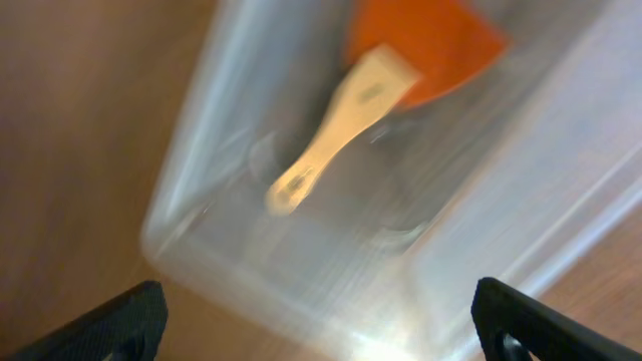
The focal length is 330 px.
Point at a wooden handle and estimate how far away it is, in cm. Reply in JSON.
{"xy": [348, 110], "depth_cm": 21.9}
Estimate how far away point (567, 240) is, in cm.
25.3
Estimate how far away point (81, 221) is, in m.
0.302
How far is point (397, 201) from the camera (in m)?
0.258
